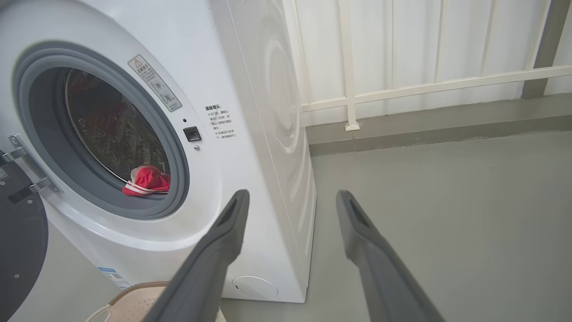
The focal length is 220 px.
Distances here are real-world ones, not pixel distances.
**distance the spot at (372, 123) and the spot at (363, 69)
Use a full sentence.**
The actual distance between the spot at (372, 123) and the spot at (363, 69) is close to 26.2 cm.

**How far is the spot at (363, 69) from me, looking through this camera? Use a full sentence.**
The range from the camera to the spot at (363, 69) is 95.5 cm.

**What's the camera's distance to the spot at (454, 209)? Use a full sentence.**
The camera is separated from the spot at (454, 209) by 63.9 cm.

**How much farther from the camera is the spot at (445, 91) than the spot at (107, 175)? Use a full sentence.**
The distance from the camera to the spot at (445, 91) exceeds that to the spot at (107, 175) by 51.1 cm.

